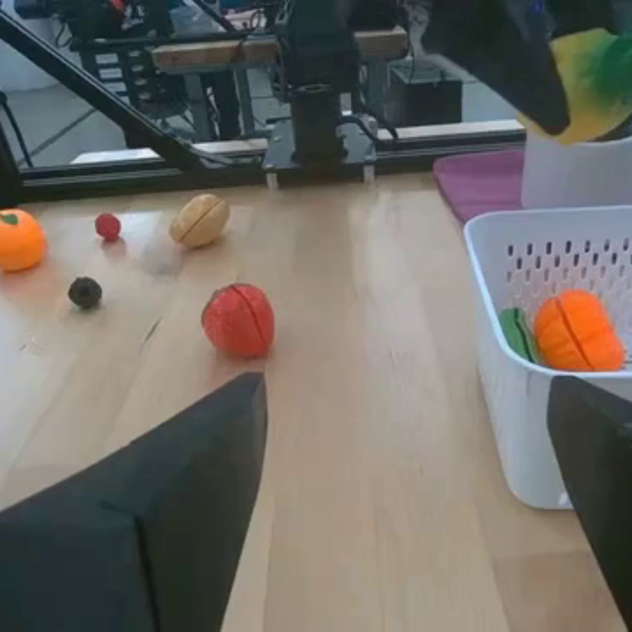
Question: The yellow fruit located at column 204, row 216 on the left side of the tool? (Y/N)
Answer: Y

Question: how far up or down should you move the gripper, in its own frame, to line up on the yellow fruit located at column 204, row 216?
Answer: Shift 4.2 cm down.

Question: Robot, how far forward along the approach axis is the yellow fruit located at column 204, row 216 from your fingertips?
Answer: Roughly 40.5 cm ahead of the tips.

